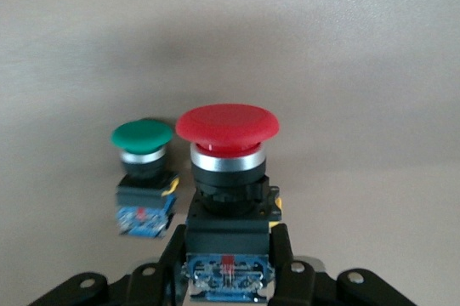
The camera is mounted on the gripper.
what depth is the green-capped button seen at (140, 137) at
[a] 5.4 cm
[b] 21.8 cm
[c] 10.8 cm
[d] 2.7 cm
[b]

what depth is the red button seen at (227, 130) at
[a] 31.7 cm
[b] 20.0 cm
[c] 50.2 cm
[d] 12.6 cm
[d]

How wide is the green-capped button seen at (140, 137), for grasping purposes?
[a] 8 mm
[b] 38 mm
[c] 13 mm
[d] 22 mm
[b]

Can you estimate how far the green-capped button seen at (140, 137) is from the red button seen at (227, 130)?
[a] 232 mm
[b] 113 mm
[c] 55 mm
[b]

